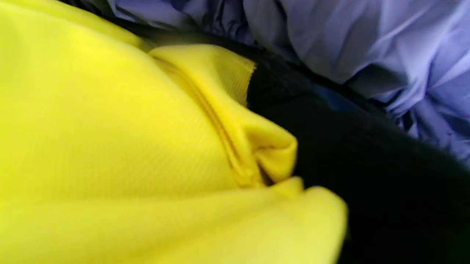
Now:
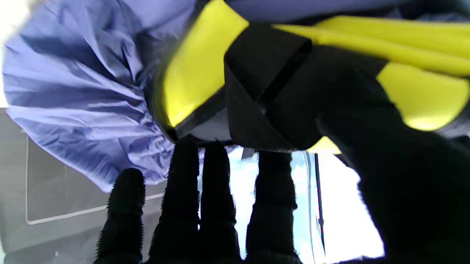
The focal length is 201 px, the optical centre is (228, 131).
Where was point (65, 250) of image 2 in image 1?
out of view
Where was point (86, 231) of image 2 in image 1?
out of view
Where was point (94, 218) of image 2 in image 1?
out of view
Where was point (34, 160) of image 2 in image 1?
out of view
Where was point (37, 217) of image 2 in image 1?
out of view
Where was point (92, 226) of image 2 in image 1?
out of view
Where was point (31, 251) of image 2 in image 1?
out of view
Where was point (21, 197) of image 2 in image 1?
out of view
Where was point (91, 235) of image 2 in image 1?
out of view
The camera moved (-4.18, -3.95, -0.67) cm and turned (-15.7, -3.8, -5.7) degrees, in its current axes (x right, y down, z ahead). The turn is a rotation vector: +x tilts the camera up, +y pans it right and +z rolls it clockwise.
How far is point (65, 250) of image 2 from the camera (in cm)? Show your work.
Same point in image 1: out of view, so can't triangulate
Depth by eye ≈ 40.2 cm
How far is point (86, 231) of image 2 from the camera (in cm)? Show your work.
Same point in image 1: out of view, so can't triangulate
Depth by eye ≈ 42.3 cm
